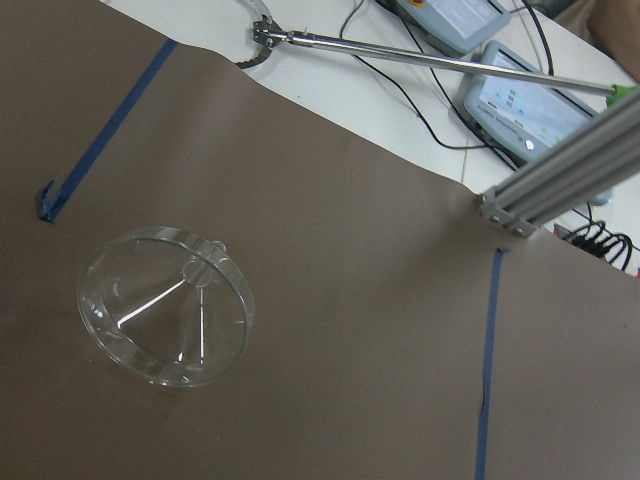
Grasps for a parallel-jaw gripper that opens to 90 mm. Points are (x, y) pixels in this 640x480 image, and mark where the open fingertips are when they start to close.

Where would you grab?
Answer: [[177, 265], [194, 221]]

